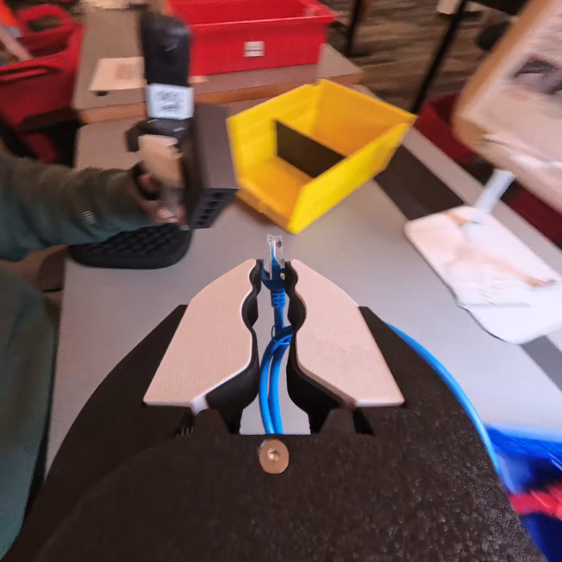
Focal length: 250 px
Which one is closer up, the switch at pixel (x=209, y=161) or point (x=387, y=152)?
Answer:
Pretty sure it's the switch at pixel (x=209, y=161).
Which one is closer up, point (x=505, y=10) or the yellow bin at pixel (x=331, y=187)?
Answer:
Pretty sure it's the yellow bin at pixel (x=331, y=187).
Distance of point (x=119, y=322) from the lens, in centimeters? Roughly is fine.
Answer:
Looks like 33cm.
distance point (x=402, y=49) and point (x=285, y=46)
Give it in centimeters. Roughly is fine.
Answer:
Straight line: 344cm.
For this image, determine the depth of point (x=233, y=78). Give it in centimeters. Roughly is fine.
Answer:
Estimated at 68cm.
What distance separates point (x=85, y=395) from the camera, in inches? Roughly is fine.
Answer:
The depth is 11in.
